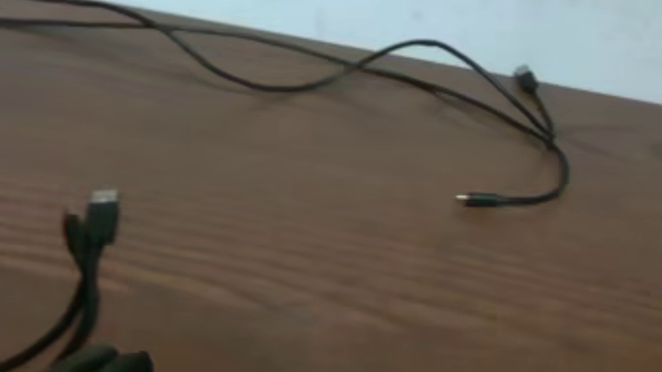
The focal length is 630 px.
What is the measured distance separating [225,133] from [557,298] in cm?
25.0

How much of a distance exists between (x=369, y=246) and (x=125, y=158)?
6.48 inches

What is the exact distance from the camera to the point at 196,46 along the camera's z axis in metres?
0.560

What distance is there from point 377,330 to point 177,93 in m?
0.264

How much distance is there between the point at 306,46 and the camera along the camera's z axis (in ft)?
1.940

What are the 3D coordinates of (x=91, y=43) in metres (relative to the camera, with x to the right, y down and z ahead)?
(-0.191, -0.117, 0.541)

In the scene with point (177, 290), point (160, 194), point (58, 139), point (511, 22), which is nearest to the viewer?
point (177, 290)

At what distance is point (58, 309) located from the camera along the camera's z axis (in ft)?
1.030

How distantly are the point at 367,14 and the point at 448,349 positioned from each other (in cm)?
37.2

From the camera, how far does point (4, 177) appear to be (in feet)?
1.277

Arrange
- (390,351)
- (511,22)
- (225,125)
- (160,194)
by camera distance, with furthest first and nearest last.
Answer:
(511,22) → (225,125) → (160,194) → (390,351)

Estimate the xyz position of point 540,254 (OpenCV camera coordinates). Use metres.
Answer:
(0.132, 0.043, 0.380)

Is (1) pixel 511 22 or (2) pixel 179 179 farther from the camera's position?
(1) pixel 511 22

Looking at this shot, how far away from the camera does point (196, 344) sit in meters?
0.303

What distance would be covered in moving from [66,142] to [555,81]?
432mm

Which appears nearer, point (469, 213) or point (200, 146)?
point (469, 213)

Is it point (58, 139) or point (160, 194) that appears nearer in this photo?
point (160, 194)

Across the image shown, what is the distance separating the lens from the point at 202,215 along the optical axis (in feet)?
1.240

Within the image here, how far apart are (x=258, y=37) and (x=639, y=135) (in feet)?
1.200

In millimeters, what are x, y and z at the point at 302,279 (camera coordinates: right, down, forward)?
(-14, 50, 344)

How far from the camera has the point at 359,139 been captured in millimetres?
470

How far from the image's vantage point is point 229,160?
1.400ft

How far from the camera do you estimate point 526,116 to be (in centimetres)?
53.2
